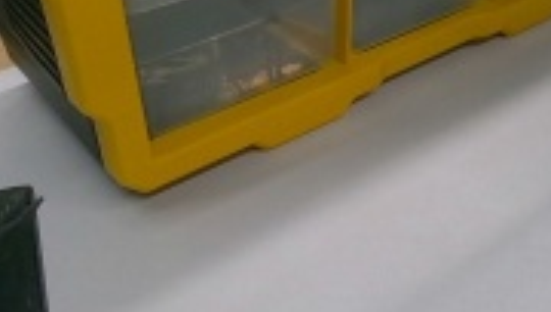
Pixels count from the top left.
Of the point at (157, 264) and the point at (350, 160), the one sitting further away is the point at (350, 160).
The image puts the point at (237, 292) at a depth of 26.2cm.
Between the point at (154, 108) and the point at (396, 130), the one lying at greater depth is the point at (396, 130).
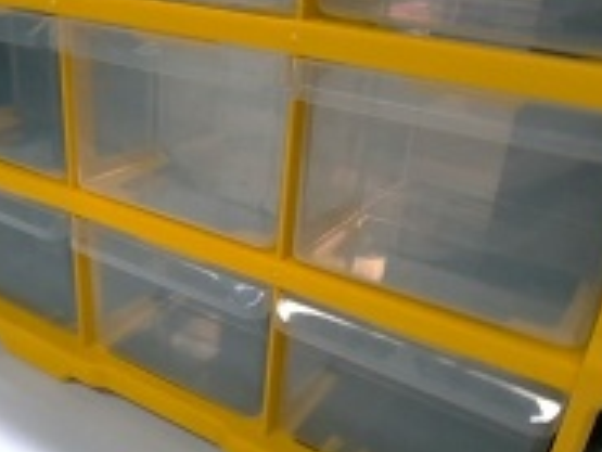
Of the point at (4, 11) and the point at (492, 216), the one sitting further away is the point at (4, 11).
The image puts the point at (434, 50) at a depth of 23.3cm.
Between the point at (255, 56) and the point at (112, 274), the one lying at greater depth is the point at (112, 274).
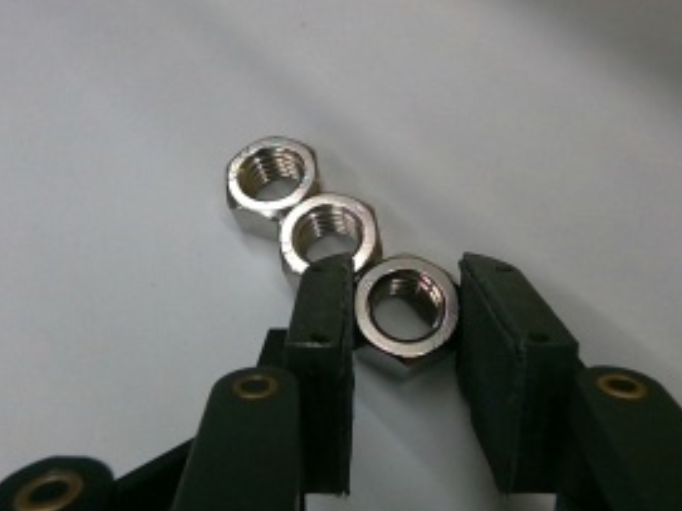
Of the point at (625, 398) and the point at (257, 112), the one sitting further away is the point at (257, 112).
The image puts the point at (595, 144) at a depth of 12.7cm.
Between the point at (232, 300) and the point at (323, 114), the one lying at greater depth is the point at (323, 114).
